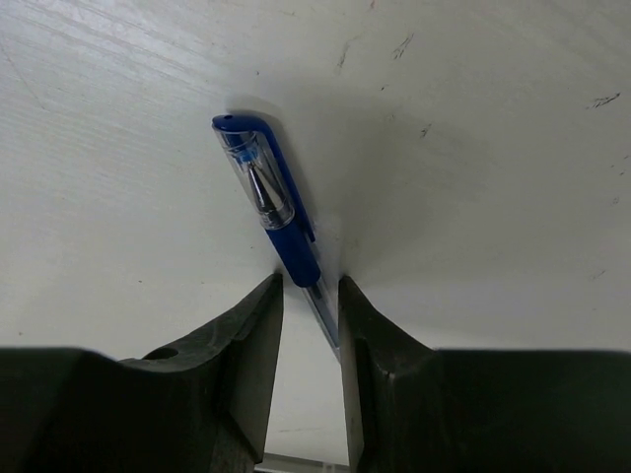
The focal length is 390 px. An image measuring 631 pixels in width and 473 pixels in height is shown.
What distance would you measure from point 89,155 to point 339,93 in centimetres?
7.2

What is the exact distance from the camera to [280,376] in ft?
0.69

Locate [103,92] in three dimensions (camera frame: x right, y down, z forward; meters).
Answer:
(-0.054, -0.034, 0.093)

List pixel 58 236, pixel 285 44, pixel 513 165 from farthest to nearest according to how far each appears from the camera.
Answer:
pixel 58 236
pixel 513 165
pixel 285 44

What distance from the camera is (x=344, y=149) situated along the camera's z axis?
10.2 cm

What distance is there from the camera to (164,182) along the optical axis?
0.371ft

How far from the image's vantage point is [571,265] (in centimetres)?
13.4

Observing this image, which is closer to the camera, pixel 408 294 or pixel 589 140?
pixel 589 140

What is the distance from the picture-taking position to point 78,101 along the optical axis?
9.5 centimetres

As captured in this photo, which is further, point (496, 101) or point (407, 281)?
point (407, 281)

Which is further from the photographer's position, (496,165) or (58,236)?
(58,236)

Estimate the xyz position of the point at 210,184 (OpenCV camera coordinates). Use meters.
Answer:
(-0.033, -0.014, 0.113)

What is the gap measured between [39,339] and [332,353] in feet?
0.48

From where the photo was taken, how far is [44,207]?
0.401 ft

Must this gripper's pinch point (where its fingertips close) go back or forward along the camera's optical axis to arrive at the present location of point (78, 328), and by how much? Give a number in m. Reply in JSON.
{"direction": "forward", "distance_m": 0.031}

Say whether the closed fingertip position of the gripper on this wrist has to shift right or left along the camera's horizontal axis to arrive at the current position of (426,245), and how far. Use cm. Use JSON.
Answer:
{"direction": "right", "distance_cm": 4.0}

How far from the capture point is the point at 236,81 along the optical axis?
0.09 meters

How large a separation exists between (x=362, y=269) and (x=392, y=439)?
0.09m

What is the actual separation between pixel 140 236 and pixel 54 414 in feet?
0.35

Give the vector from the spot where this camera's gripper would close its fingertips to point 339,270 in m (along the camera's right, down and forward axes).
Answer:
(0.011, -0.006, -0.009)

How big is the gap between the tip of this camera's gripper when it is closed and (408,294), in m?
0.04

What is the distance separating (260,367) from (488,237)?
0.08 metres

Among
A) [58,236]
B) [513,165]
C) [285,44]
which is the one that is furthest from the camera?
[58,236]

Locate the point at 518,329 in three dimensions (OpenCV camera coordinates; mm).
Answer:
(84, 41, 166)

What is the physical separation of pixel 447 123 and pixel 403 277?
63mm

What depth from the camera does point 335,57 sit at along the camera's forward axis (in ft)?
0.28

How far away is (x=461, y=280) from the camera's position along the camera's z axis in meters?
0.14
